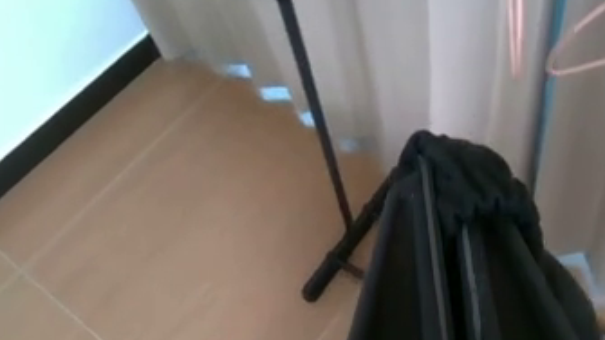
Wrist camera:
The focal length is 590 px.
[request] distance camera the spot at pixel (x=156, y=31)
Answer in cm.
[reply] 201.1 centimeters
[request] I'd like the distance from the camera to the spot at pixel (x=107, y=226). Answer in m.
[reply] 1.803 meters
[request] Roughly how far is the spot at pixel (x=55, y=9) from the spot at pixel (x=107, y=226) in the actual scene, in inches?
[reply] 25.3 inches
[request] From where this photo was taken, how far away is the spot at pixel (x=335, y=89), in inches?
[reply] 62.1 inches
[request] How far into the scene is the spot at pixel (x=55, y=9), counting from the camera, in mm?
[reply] 1875 millimeters
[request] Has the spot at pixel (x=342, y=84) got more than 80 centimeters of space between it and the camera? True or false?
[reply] True
